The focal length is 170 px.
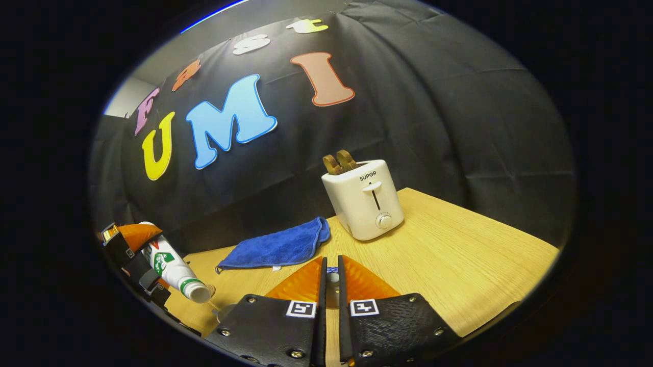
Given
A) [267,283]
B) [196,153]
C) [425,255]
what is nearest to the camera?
[425,255]

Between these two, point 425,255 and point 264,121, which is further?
point 264,121

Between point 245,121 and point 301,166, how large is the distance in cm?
28.1

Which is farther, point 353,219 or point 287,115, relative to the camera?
point 287,115

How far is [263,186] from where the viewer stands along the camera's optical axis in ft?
1.722

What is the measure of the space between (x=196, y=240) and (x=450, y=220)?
920mm

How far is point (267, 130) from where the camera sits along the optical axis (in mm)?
492

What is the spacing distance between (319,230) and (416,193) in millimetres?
323

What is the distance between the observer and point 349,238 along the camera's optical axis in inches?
14.44

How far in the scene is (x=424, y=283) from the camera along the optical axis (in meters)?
0.149

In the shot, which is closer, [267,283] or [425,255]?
[425,255]

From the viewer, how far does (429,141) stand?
47.1cm

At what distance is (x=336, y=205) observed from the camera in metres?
0.398

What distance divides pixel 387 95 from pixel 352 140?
0.846 ft

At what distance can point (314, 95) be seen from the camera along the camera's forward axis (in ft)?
1.629

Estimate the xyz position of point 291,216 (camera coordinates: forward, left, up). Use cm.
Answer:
(55.4, 12.1, -11.4)

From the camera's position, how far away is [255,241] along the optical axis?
47.1 centimetres

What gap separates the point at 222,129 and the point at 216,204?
323 millimetres

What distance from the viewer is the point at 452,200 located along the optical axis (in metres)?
0.482

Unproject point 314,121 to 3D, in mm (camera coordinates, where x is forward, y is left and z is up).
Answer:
(511, 39, 261)

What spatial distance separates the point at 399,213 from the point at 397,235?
0.051 m

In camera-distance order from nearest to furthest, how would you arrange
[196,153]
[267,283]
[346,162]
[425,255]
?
[425,255] < [267,283] < [346,162] < [196,153]

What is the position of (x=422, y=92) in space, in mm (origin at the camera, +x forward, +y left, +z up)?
(411, -350, 396)
